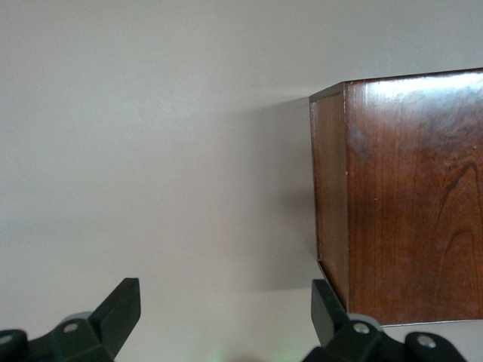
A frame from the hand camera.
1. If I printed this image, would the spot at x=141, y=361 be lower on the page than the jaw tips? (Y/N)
Y
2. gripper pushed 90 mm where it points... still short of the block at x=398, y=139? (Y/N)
Y
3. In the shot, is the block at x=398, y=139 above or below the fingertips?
above
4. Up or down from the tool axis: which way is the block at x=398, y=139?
up
